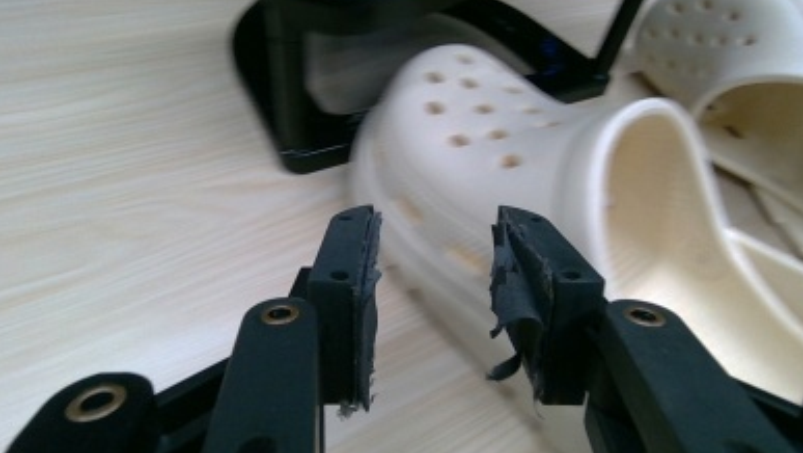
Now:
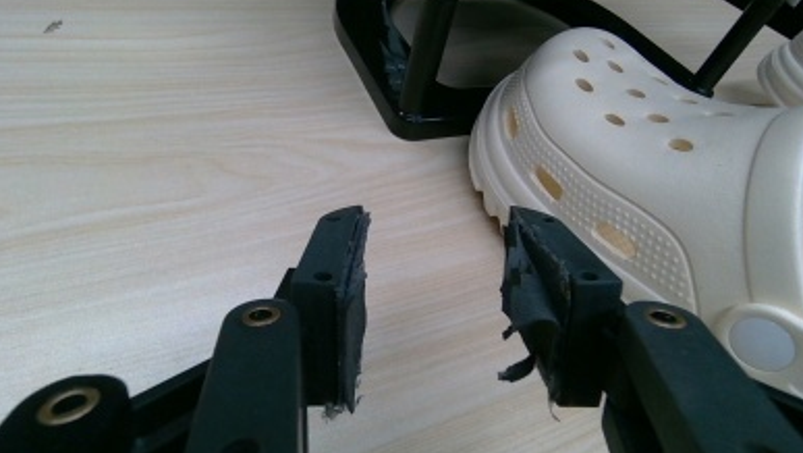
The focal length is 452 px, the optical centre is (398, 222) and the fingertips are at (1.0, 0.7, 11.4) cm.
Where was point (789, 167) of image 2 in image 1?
[587, 178]
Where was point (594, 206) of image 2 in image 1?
[446, 227]
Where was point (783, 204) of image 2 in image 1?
[583, 218]
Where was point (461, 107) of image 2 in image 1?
[346, 134]
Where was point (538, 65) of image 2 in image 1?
[393, 93]
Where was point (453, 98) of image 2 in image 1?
[338, 127]
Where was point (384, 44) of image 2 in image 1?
[270, 80]
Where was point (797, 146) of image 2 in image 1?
[591, 158]
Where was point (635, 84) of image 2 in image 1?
[485, 98]
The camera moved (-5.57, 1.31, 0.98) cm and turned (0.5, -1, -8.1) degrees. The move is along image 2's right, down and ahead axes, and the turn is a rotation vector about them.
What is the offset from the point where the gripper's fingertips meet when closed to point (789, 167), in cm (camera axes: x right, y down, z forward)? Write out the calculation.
Same point in image 1: (587, 178)
Lens distortion: small
Without the rotation = (587, 178) rotated by (-0.5, 1, 8.1) degrees = (600, 209)
Disparity in x = 600 - 789 = -189 px
Pixels from centre = 600 - 398 = 202 px
Depth = (focal length * move right - pixels from centre * move ahead) / disparity = (452 * (-5.57) - 202 * 0.98) / (-189) = (-2517.64 - 197.96) / (-189) = -2715.6 / (-189) = 14.4 cm
Right of the camera ~ 12.6 cm
Down from the camera ~ -1.8 cm
From the fingertips = (right, down, depth) - fingertips = (12.6, -1.8, 14.4) - (1.0, 0.7, 11.4) = (11.6, -2.5, 3.0) cm
Between the fingers? no
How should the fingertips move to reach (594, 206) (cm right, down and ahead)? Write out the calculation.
Same point in image 1: (446, 227)
Lens distortion: small
Without the rotation = (446, 227) rotated by (-0.5, 1, 8.1) degrees = (453, 238)
Disparity in x = 453 - 594 = -141 px
Pixels from centre = 453 - 398 = 55 px
Depth = (focal length * move right - pixels from centre * move ahead) / disparity = (452 * (-5.57) - 55 * 0.98) / (-141) = (-2517.64 - 53.9) / (-141) = -2571.54 / (-141) = 18.2 cm
Right of the camera = (x - centre x) * depth / focal length = (594 - 398) * 18.2 / 452 = 7.9 cm
Down from the camera = (y - centre y) * depth / focal length = (206 - 222) * 18.2 / 452 = -0.6 cm
From the fingertips = (right, down, depth) - fingertips = (7.9, -0.6, 18.2) - (1.0, 0.7, 11.4) = (6.9, -1.3, 6.8) cm
Between the fingers? no
